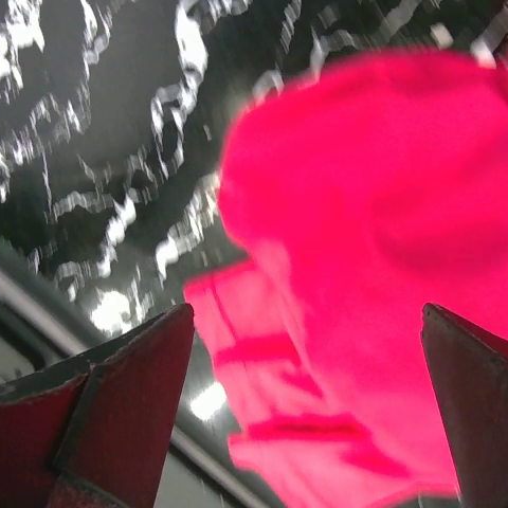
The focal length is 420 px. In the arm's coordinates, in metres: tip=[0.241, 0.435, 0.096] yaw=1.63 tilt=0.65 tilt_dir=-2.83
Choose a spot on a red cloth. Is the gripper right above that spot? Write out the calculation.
Red cloth: at (395, 185)
Where the gripper would land: (323, 277)
Offset right in the image ≈ 0.031 m
Offset up in the image ≈ 0.042 m
Image right, in the arm's axes = (cos(yaw), sin(yaw)) = (cos(1.63), sin(1.63)) = (-0.059, 0.998)
Image up, in the arm's axes = (-sin(yaw), cos(yaw)) = (-0.998, -0.059)
Move = offset right * image right + offset up * image up = 0.031 * (-0.059, 0.998) + 0.042 * (-0.998, -0.059) = (-0.044, 0.028) m
Goal = tip + move = (0.241, 0.435) + (-0.044, 0.028) = (0.197, 0.463) m
Length of the move = sqrt((-0.044)^2 + 0.028^2) = 0.052 m
Lined up (within 0.02 m)? 0.052 >= 0.02, so no
